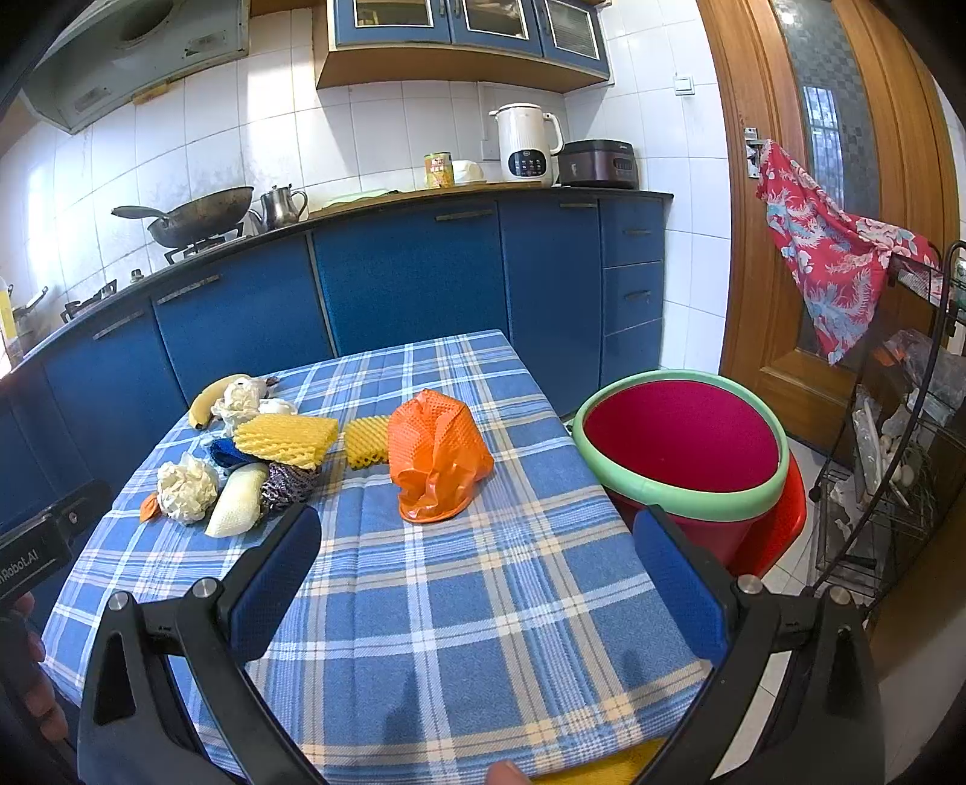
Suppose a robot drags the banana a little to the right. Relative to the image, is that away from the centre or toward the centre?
toward the centre
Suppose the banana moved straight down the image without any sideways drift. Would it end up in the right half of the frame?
no
